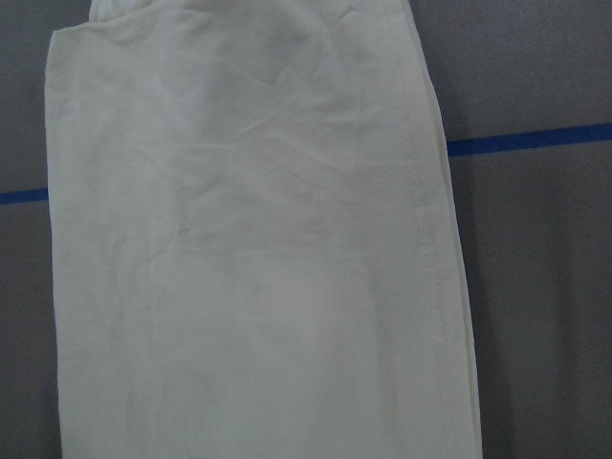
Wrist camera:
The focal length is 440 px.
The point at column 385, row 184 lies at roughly 273 mm from the camera.
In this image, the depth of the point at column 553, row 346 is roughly 253 mm.
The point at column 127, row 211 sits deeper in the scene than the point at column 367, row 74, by 48 mm.
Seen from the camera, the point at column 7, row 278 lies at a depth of 364 mm.
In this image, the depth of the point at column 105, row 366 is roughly 324 mm.
